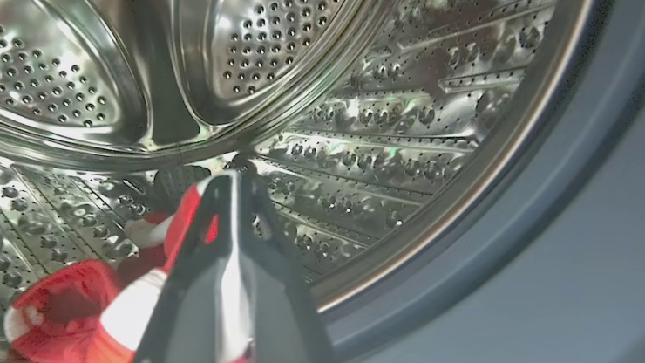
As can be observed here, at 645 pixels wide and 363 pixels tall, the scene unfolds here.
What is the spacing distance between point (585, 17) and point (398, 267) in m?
0.128

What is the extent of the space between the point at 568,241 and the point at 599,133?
0.124 feet

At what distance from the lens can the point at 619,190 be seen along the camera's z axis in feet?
0.482

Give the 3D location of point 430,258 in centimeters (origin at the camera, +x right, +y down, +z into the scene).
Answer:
(4.9, 3.6, 21.3)

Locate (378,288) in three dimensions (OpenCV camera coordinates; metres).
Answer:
(0.027, 0.053, 0.225)

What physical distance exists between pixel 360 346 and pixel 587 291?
0.102 m

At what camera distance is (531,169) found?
17.9 centimetres

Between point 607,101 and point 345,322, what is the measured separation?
147 mm

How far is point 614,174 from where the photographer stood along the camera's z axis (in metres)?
0.149

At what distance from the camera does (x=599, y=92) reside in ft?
0.500

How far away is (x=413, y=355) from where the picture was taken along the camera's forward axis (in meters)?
0.204

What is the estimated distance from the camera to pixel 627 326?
14.6cm

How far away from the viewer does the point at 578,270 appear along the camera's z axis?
0.160 metres

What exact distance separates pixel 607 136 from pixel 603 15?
3.8 cm

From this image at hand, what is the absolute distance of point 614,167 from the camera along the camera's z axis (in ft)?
0.490

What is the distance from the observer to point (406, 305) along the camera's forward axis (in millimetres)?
214

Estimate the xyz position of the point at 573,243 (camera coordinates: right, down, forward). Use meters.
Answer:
(0.084, 0.021, 0.162)
